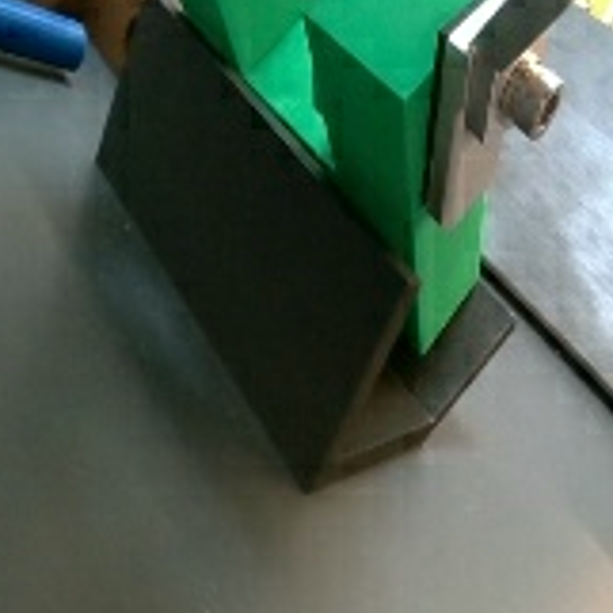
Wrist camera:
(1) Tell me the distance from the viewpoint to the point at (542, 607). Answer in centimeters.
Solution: 16.5 cm.
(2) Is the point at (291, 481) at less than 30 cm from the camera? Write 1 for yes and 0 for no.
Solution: 1
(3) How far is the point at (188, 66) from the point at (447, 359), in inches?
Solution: 4.2 in.
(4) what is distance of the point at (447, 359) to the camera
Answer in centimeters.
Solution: 19.7 cm.
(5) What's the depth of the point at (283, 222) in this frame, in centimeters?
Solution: 15.3 cm.
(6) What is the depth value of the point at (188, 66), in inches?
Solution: 6.9 in.
